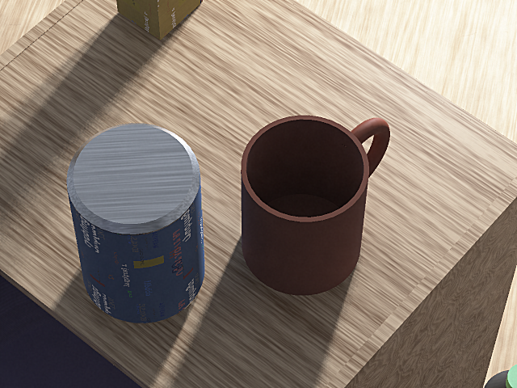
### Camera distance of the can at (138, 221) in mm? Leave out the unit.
862

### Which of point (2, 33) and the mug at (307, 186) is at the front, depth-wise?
mug at (307, 186)

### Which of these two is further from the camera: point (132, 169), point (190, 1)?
point (190, 1)

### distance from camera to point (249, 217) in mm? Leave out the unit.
924

